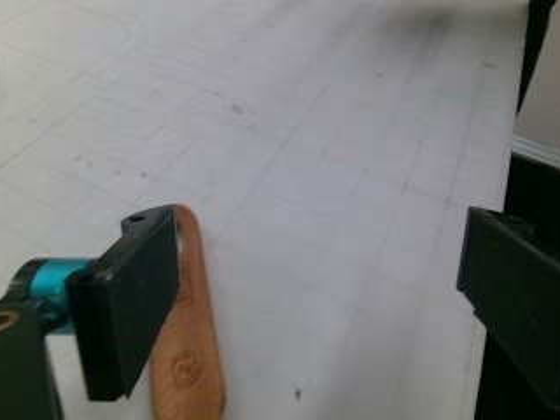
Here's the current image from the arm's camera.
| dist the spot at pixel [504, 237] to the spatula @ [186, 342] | 4.4 inches |
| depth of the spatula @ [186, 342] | 5.6 inches |
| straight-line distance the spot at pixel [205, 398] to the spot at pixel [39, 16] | 12.6 inches |
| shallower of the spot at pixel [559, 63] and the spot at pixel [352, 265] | The spot at pixel [352, 265] |
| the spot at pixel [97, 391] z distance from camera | 2.8 inches |
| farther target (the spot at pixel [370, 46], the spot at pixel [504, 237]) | The spot at pixel [370, 46] |
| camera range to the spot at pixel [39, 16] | 11.7 inches |
